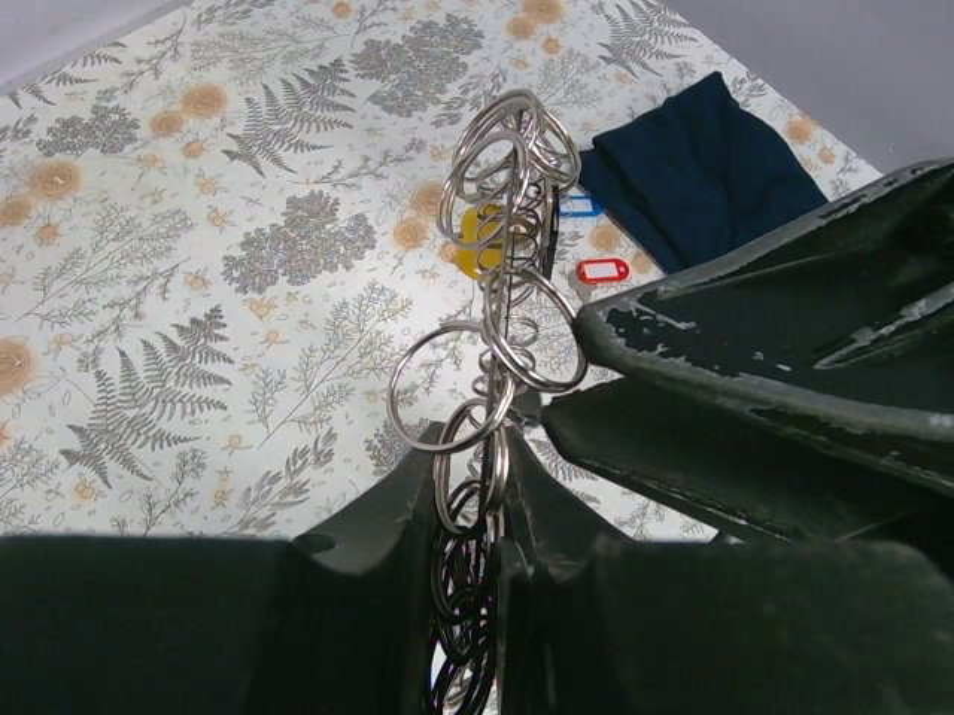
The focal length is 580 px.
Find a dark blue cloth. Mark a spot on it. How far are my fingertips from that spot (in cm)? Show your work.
Where the fingertips would meet: at (465, 437), depth: about 14.9 cm
Dark blue cloth: at (696, 178), depth: about 53.0 cm
Forward = object depth - fingertip depth = 53.0 - 14.9 = 38.1 cm
Right of the fingertips: about 20.2 cm
Down from the fingertips: about -19.1 cm
Straight-line distance = sqrt(forward^2 + right^2 + down^2) = sqrt(38.1^2 + 20.2^2 + (-19.1)^2) = 47.2 cm
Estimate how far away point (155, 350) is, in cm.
45.1
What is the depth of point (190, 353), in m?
0.452
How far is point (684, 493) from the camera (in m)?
0.107
